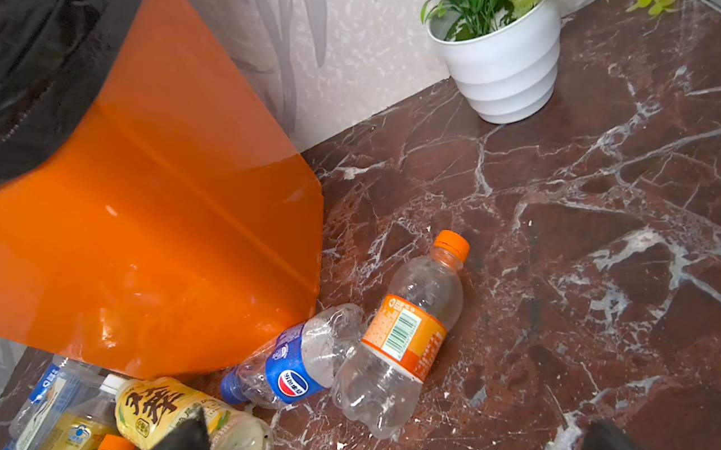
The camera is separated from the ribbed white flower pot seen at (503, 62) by 35 cm.
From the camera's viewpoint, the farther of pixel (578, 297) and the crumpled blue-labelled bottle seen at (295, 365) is the crumpled blue-labelled bottle seen at (295, 365).
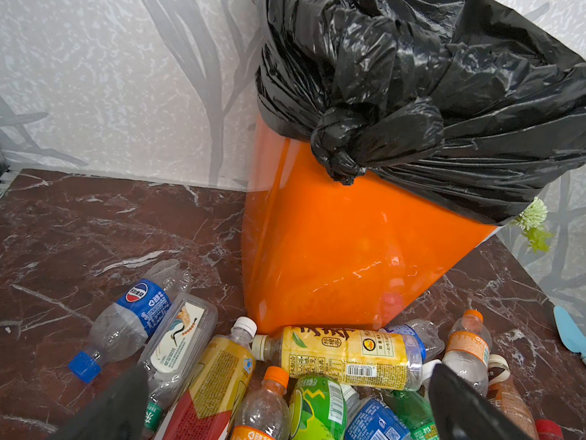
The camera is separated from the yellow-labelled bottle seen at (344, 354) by 35 cm.
